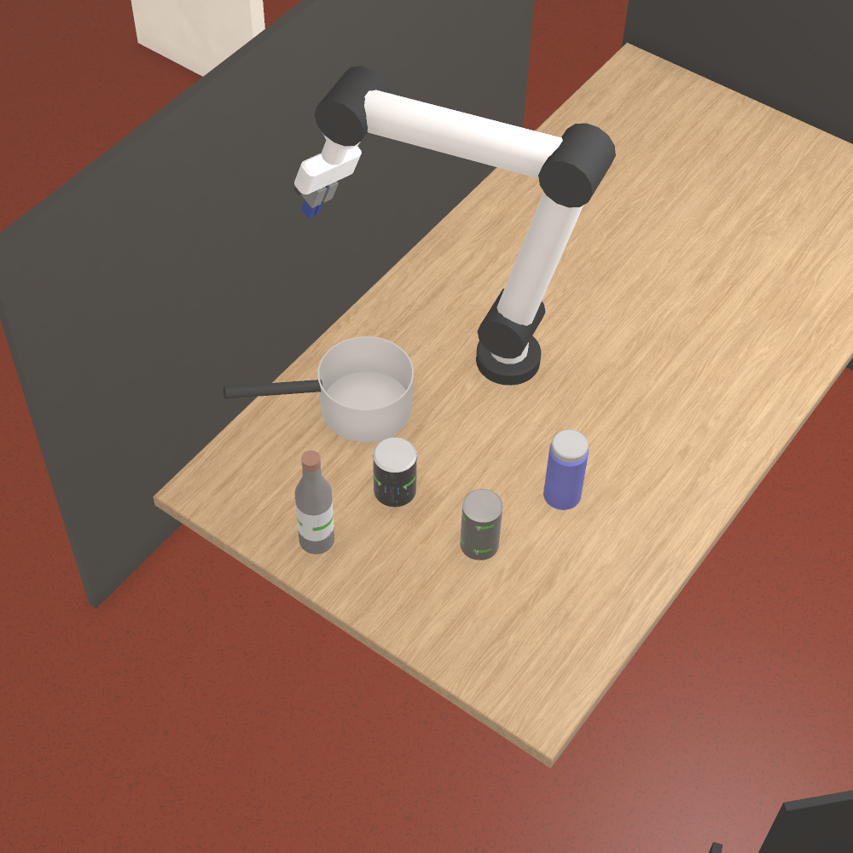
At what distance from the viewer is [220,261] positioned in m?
2.882

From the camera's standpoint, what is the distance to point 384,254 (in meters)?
3.464

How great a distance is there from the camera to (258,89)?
2.700m

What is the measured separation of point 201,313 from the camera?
2.919 m

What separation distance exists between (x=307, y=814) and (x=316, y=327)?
1086mm

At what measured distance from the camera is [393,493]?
2.523 metres

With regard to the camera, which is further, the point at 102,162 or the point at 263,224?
the point at 263,224

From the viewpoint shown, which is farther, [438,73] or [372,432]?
[438,73]

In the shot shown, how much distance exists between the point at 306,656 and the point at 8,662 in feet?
2.016

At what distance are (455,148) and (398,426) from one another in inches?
20.91

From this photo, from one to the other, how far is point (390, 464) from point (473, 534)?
184mm

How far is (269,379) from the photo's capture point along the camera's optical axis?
329.0 cm

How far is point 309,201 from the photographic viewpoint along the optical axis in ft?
8.697

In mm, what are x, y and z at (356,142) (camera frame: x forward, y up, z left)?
(2444, 468, 116)

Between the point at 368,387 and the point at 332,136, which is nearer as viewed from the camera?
the point at 332,136

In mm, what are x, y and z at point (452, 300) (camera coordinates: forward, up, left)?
(2858, 242, -50)

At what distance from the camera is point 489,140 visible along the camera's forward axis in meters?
2.344
